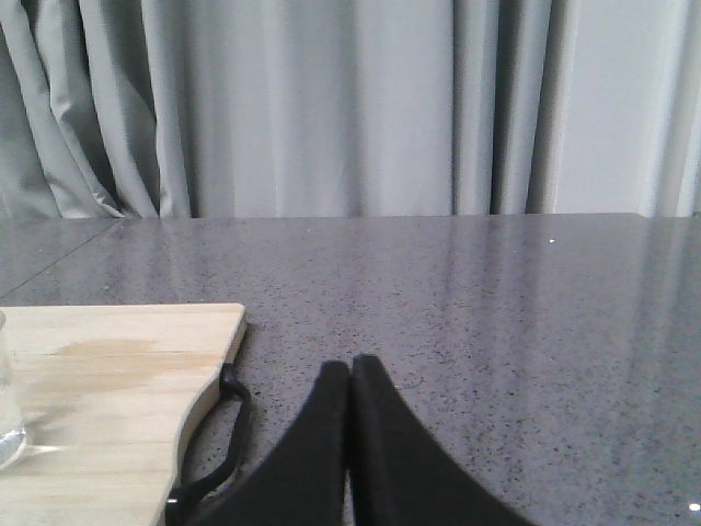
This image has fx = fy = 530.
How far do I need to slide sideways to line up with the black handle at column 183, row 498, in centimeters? left by 7.0
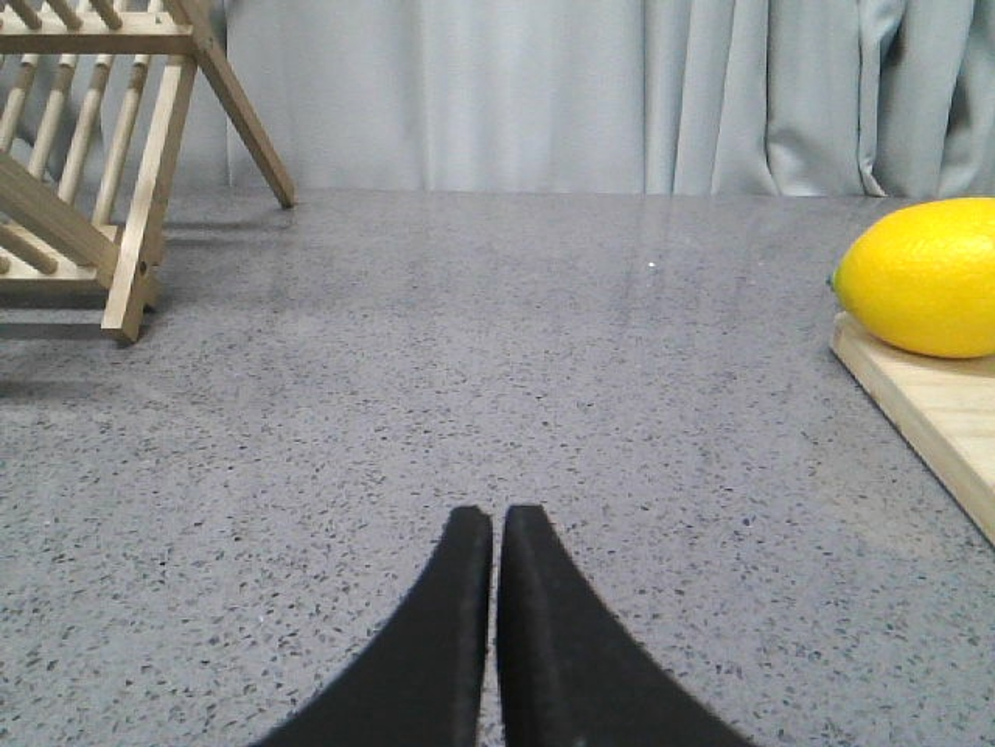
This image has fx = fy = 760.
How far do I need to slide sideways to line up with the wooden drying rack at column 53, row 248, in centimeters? left by 19.8
